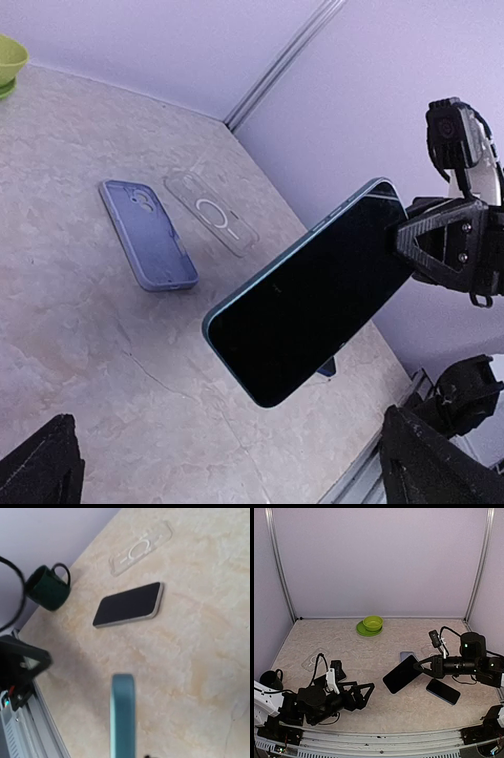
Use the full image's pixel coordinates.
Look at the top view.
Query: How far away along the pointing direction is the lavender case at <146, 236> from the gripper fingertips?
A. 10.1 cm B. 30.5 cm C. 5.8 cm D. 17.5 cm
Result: B
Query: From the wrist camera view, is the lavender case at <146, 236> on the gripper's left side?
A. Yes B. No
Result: A
